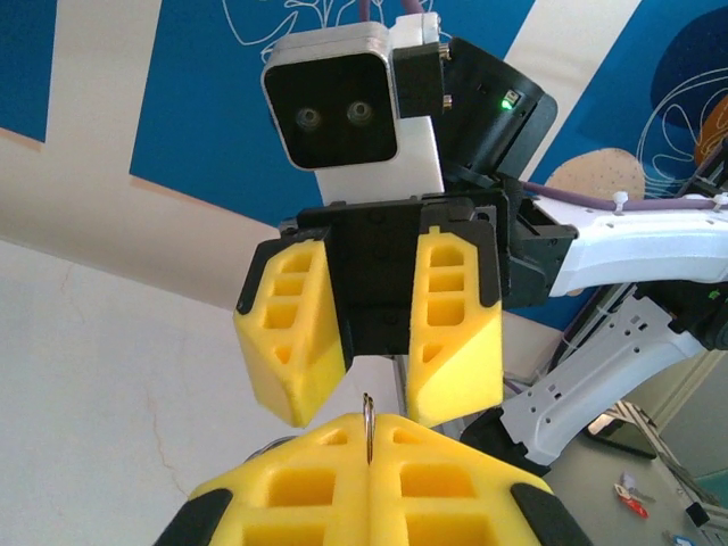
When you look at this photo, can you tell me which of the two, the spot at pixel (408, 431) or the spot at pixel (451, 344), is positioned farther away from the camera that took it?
I'd go with the spot at pixel (451, 344).
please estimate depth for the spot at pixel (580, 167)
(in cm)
Approximately 66.4 centimetres.
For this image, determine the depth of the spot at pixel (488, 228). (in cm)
15.0 centimetres from the camera.
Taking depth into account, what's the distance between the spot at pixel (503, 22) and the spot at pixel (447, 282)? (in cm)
My estimate is 55.0 centimetres.
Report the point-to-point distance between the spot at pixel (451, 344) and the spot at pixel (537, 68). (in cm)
Around 59.2 centimetres.
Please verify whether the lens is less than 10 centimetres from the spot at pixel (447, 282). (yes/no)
No
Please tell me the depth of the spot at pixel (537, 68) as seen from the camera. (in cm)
Depth: 59.0 centimetres.
